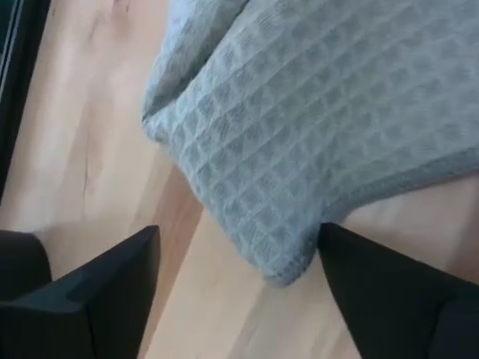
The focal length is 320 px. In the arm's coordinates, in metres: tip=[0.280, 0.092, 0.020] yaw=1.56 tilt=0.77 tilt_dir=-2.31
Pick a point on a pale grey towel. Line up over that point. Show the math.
Pale grey towel: pixel (329, 103)
Going straight down, the gripper lands at: (237, 239)
Offset right in the image ≈ 0.034 m
Offset up in the image ≈ 0.039 m
Image right, in the arm's axes = (cos(yaw), sin(yaw)) = (cos(1.56), sin(1.56)) = (0.011, 1.000)
Image up, in the arm's axes = (-sin(yaw), cos(yaw)) = (-1.000, 0.011)
Move = offset right × image right + offset up × image up = 0.034 × (0.011, 1.000) + 0.039 × (-1.000, 0.011) = (-0.039, 0.034) m
Target = tip + move = (0.280, 0.092) + (-0.039, 0.034) = (0.241, 0.126) m
Distance to move = √((-0.039)² + 0.034²) = 0.052 m
Lined up before the move (within 0.02 m)? 0.052 ≥ 0.02, so no
